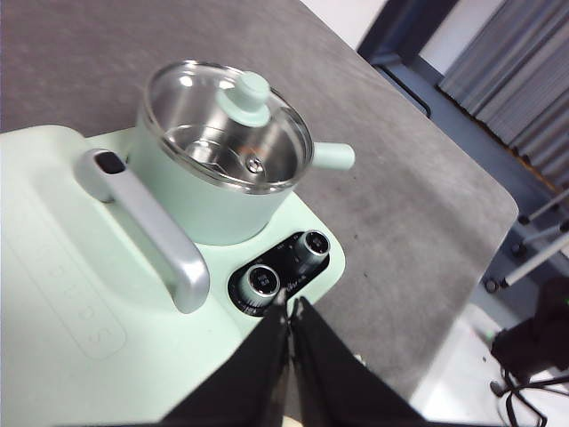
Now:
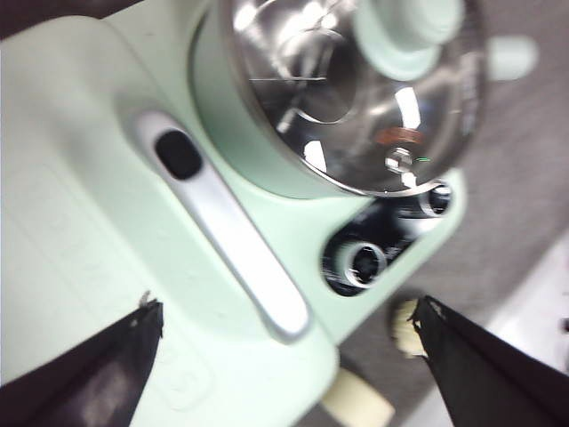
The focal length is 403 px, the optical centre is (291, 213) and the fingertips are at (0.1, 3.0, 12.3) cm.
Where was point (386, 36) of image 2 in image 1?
[238, 107]
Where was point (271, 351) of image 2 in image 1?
[181, 322]
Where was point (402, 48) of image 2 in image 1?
[248, 111]
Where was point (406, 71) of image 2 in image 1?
[254, 121]
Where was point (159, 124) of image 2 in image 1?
[99, 150]
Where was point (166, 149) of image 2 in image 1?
[102, 159]
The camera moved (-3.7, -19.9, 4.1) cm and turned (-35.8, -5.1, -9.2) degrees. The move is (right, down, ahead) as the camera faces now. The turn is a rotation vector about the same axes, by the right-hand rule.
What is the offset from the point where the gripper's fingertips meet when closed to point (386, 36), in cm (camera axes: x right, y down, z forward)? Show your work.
In image 1: (238, 107)
Lens distortion: small
With the camera's turn undone = (238, 107) rotated by (35.8, 5.1, 9.2) degrees = (312, -282)
Disparity in y = -282 - 36 = -318 px
Pixels from centre = -282 - 213 = -495 px
Depth = (focal length × move down - pixels from centre × move ahead) / disparity = (403 × (-19.9) - (-495) × 4.1) / (-318) = (-8019.7 - (-2029.5)) / (-318) = -5990.2 / (-318) = 18.8 cm
Right of the camera = (x - centre x) × depth / focal length = (386 - 291) × 18.8 / 403 = 4.4 cm
Down from the camera = (y - centre y) × depth / focal length = (36 - 213) × 18.8 / 403 = -8.3 cm
Offset = (right, down, depth) - fingertips = (4.4, -8.3, 18.8) - (0.1, 3.0, 12.3) = (4.3, -11.3, 6.5) cm
Would the fingertips close on that exact spot? no
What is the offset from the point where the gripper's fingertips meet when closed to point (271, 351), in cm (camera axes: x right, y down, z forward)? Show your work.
In image 1: (181, 322)
Lens distortion: small
With the camera's turn undone = (181, 322) rotated by (35.8, 5.1, 9.2) degrees = (221, 45)
Disparity in y = 45 - 351 = -306 px
Pixels from centre = 45 - 213 = -168 px
Depth = (focal length × move down - pixels from centre × move ahead) / disparity = (403 × (-19.9) - (-168) × 4.1) / (-306) = (-8019.7 - (-688.8)) / (-306) = -7330.9 / (-306) = 24.0 cm
Right of the camera = (x - centre x) × depth / focal length = (271 - 291) × 24.0 / 403 = -1.2 cm
Down from the camera = (y - centre y) × depth / focal length = (351 - 213) × 24.0 / 403 = 8.2 cm
Offset = (right, down, depth) - fingertips = (-1.2, 8.2, 24.0) - (0.1, 3.0, 12.3) = (-1.3, 5.2, 11.7) cm
Would the fingertips close on that exact spot? no
